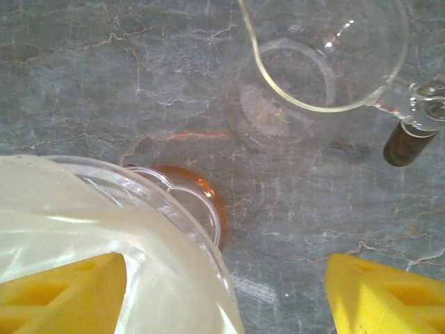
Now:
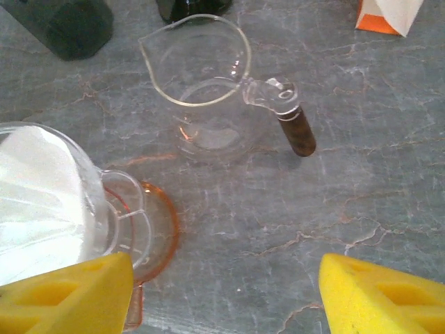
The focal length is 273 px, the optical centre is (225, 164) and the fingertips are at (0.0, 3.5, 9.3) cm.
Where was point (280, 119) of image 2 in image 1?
[408, 133]
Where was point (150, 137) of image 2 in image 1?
[198, 107]
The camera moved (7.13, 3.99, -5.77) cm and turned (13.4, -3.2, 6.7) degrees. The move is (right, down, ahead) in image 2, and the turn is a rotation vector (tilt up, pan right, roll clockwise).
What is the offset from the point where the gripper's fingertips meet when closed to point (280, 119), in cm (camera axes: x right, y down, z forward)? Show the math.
In image 1: (408, 133)
Lens distortion: small
Without the rotation = (408, 133) rotated by (-13.4, 3.2, -6.7) degrees = (428, 174)
Disparity in x = 428 - 280 = 148 px
Pixels from centre = 428 - 225 = 203 px
Depth = (focal length · move right - pixels from centre · move ahead) / disparity = (273 · 7.13 - 203 · (-5.77)) / 148 = (1946.49 - (-1171.31)) / 148 = 3117.8 / 148 = 21.1 cm
Right of the camera = (x - centre x) · depth / focal length = (280 - 225) · 21.1 / 273 = 4.3 cm
Down from the camera = (y - centre y) · depth / focal length = (119 - 164) · 21.1 / 273 = -3.5 cm
Offset = (right, down, depth) - fingertips = (4.3, -3.5, 21.1) - (0.0, 3.5, 9.3) = (4.3, -7.0, 11.8) cm
Is that point where the fingertips would close? no
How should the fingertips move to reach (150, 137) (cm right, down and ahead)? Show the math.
In image 1: (198, 107)
Lens distortion: small
Without the rotation = (198, 107) rotated by (-13.4, 3.2, -6.7) degrees = (211, 174)
Disparity in x = 211 - 150 = 61 px
Pixels from centre = 211 - 225 = -14 px
Depth = (focal length · move right - pixels from centre · move ahead) / disparity = (273 · 7.13 - (-14) · (-5.77)) / 61 = (1946.49 - 80.78) / 61 = 1865.71 / 61 = 30.6 cm
Right of the camera = (x - centre x) · depth / focal length = (150 - 225) · 30.6 / 273 = -8.4 cm
Down from the camera = (y - centre y) · depth / focal length = (137 - 164) · 30.6 / 273 = -3.0 cm
Offset = (right, down, depth) - fingertips = (-8.4, -3.0, 30.6) - (0.0, 3.5, 9.3) = (-8.4, -6.5, 21.3) cm
Is that point where the fingertips would close? no
